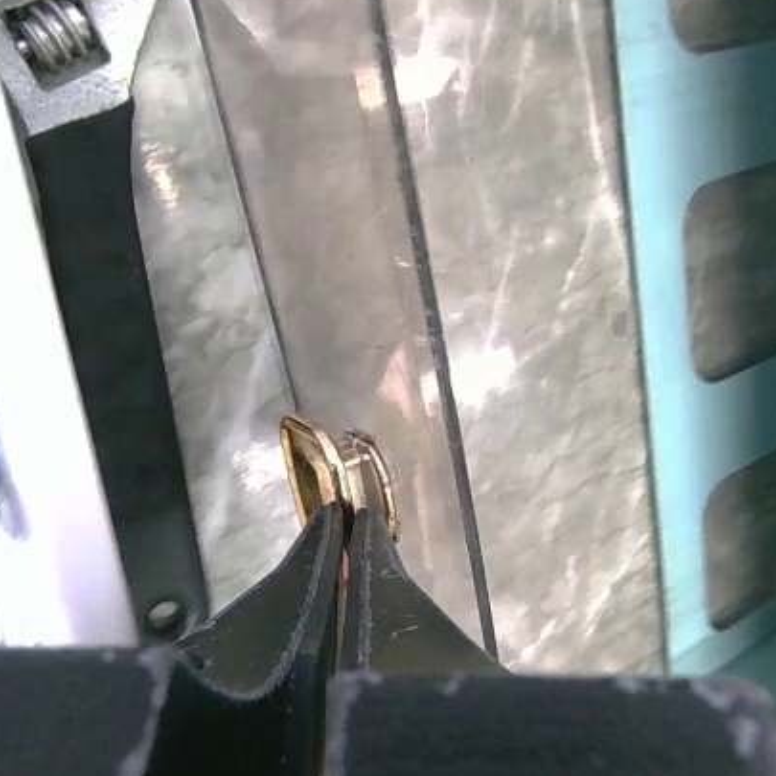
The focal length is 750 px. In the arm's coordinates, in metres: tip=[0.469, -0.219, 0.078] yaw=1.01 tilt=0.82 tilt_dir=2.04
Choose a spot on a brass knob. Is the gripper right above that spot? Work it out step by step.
Brass knob: pixel (351, 472)
Where the gripper would land: (293, 488)
Offset right in the picture ≈ 0.004 m
Offset up in the picture ≈ 0.008 m
Picture right, in the arm's axes = (cos(yaw), sin(yaw)) = (cos(1.01), sin(1.01)) = (0.532, 0.847)
Picture up, in the arm's axes = (-sin(yaw), cos(yaw)) = (-0.847, 0.532)
Move = offset right × picture right + offset up × picture up = 0.004 × (0.532, 0.847) + 0.008 × (-0.847, 0.532) = (-0.005, 0.008) m
Goal = tip + move = (0.469, -0.219) + (-0.005, 0.008) = (0.464, -0.211) m
Length of the move = √((-0.005)² + 0.008²) = 0.009 m
Lined up (within 0.02 m)? 0.009 < 0.02, so yes
